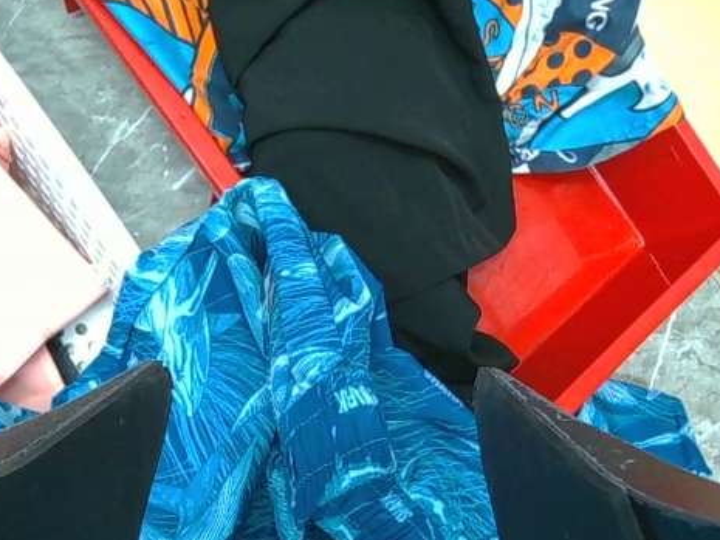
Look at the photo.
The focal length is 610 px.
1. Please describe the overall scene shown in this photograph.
Several pieces of fabric, some patterned and one plain black, lie in and over a red container on a grey, marbled surface. Two dark gripper fingers reach in from the lower corners, and a pale perforated object is partly visible on the left.
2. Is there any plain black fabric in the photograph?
Yes, there is plain black fabric in the photograph.
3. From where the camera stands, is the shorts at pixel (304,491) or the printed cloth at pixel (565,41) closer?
the shorts
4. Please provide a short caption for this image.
Gripper above assorted fabrics and a container
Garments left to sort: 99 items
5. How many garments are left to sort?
There are 99 items left to sort.
